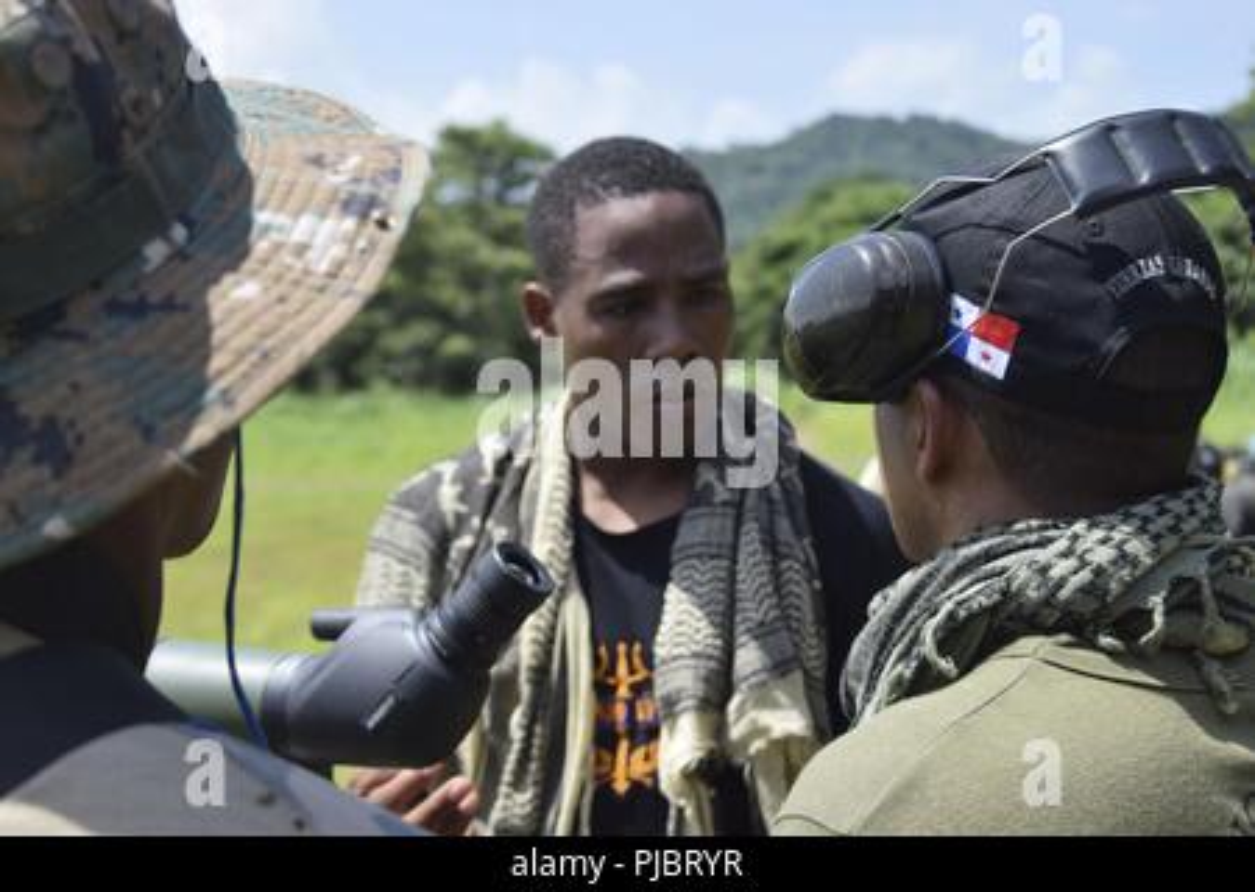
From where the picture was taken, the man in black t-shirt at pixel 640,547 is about 1.73 metres away.
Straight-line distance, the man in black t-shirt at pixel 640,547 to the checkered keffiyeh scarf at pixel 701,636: 0.11 metres.
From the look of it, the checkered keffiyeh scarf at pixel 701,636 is 1.65 metres from the camera.
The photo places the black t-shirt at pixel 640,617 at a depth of 1.70 metres.
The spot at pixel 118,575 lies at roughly 1.12 metres from the camera.
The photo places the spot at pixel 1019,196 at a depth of 1.28 metres.
